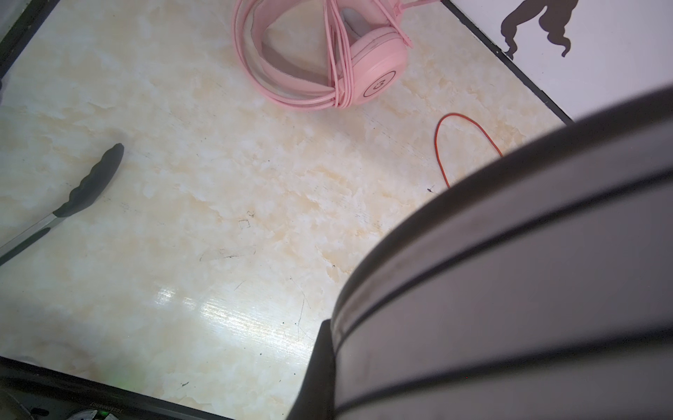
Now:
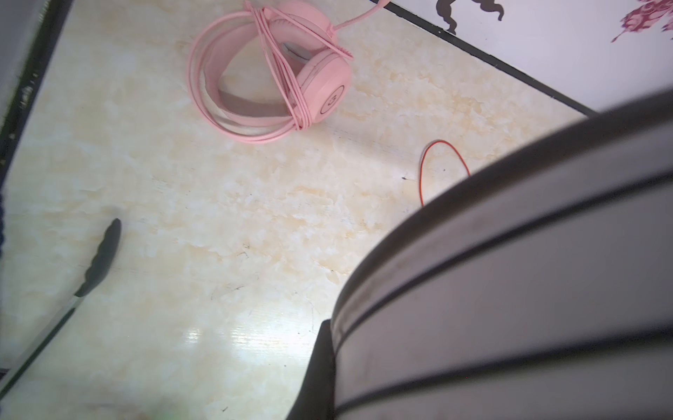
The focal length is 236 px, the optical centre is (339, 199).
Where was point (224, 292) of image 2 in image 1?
[215, 257]
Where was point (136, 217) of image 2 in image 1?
[141, 150]
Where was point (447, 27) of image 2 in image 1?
[506, 49]
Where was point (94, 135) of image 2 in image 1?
[118, 49]
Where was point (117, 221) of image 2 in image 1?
[120, 146]
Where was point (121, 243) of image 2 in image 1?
[118, 173]
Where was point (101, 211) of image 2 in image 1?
[105, 132]
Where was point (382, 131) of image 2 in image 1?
[418, 135]
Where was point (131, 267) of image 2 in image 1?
[122, 201]
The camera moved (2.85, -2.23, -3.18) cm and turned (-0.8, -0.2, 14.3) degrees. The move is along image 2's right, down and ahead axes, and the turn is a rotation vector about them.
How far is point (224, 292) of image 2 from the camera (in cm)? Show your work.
Same point in image 1: (215, 257)
Lens distortion: small
Corrected for the turn = (215, 257) rotated by (0.8, 0.2, -14.3) degrees = (234, 282)
Parallax in x = 234 - 224 = 10 px
Pixels from centre = 234 - 339 = -105 px
Depth = (focal length · move right - pixels from centre · move ahead) / parallax = (236 · 2.85 - (-105) · (-3.18)) / 10 = (672.6 - 333.9) / 10 = 338.7 / 10 = 33.9 cm
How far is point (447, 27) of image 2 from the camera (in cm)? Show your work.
Same point in image 1: (506, 49)
Lens distortion: small, but non-square pixels can throw off triangulation
Estimated depth ≈ 50.8 cm
